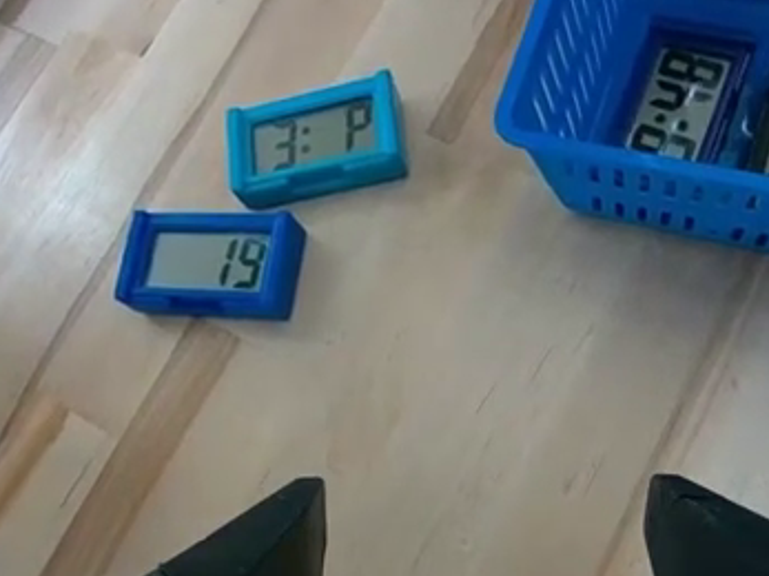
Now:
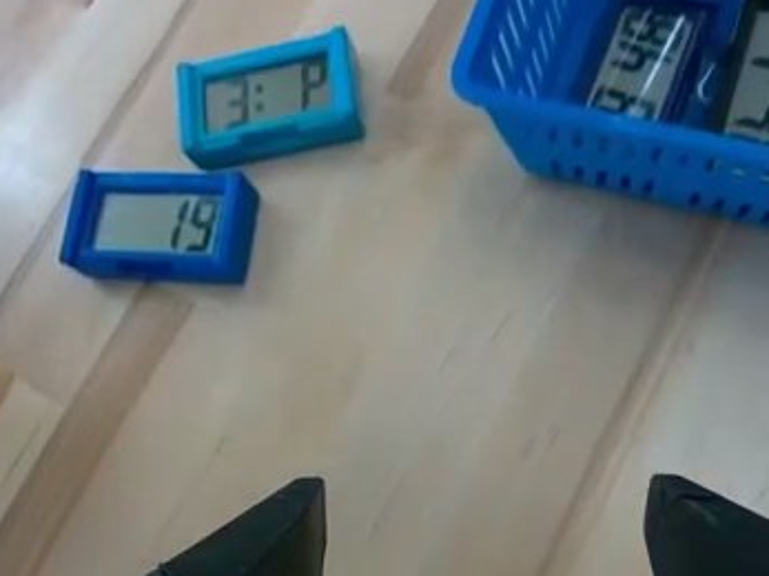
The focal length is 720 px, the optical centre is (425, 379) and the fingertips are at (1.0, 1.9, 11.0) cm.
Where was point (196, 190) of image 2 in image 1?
[245, 229]
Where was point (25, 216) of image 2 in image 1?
[82, 254]
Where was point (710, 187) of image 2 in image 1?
[751, 223]
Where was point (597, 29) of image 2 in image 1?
[636, 70]
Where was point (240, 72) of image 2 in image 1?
[287, 115]
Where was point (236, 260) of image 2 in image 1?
[282, 297]
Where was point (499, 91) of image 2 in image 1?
[540, 132]
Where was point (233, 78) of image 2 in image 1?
[281, 121]
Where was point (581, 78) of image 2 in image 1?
[620, 118]
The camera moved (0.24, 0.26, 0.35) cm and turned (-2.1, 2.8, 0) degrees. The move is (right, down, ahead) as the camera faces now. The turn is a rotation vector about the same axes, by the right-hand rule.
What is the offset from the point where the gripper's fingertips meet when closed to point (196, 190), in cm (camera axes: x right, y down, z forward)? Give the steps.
Match in image 1: (245, 229)
Lens distortion: small
Corrected for the turn = (245, 229) rotated by (2.1, -2.8, 0) degrees = (205, 199)
Shift in x = 205 - 196 = 9 px, too small to triangulate
Estimated depth ≈ 24.1 cm
Right of the camera = (x - centre x) · depth / focal length = (196 - 425) · 24.1 / 720 = -7.7 cm
Down from the camera = (y - centre y) · depth / focal length = (190 - 379) · 24.1 / 720 = -6.3 cm
From the fingertips = (right, down, depth) - fingertips = (-7.7, -6.3, 24.1) - (1.0, 1.9, 11.0) = (-8.7, -8.2, 13.1) cm
Is that point where the fingertips would close? no
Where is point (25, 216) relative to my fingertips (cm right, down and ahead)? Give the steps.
Match in image 1: (82, 254)
Lens distortion: small, but the parallax is too slight for a reliable depth
Estimated depth ≈ 26.8 cm
Right of the camera ≈ -15.0 cm
Down from the camera ≈ -6.2 cm
From the fingertips = (right, down, depth) - fingertips = (-15.0, -6.2, 26.8) - (1.0, 1.9, 11.0) = (-16.0, -8.1, 15.8) cm
Is that point where the fingertips would close? no
